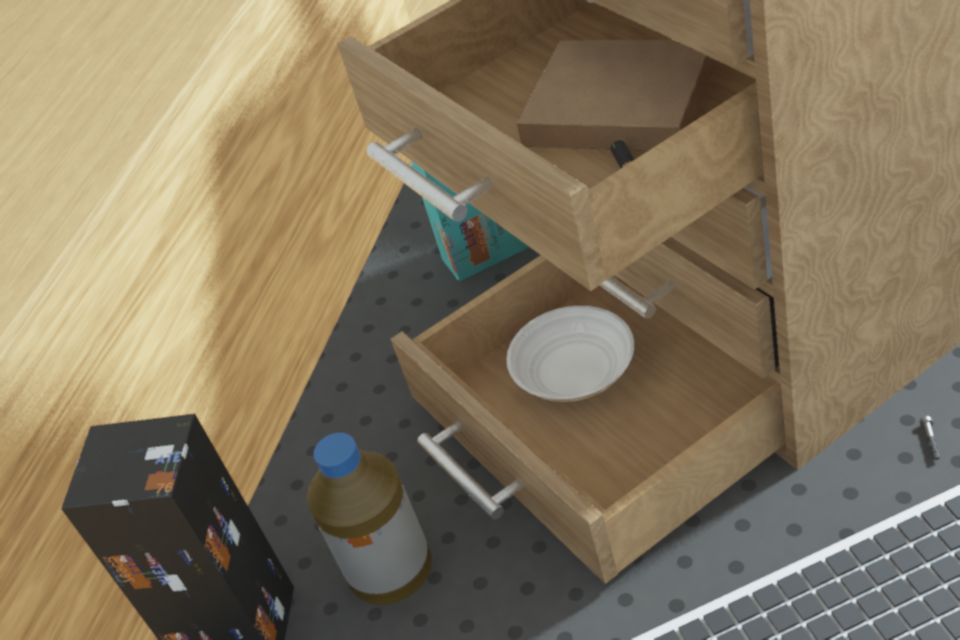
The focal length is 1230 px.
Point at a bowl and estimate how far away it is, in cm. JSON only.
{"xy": [570, 353], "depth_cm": 105.0}
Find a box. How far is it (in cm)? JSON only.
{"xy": [177, 532], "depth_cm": 79.7}
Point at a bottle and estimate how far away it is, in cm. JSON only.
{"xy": [368, 521], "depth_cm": 86.3}
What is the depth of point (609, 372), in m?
1.022
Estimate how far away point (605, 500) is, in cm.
93.6
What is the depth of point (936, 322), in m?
0.948
